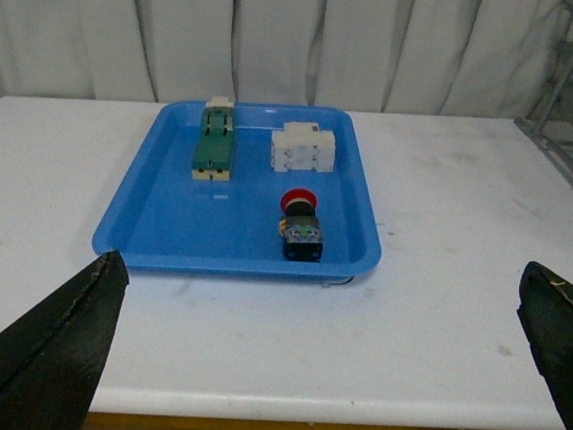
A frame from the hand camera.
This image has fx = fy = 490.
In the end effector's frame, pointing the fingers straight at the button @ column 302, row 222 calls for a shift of 0.021 meters right and 0.218 meters down.
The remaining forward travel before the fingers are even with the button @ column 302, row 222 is 0.291 meters.
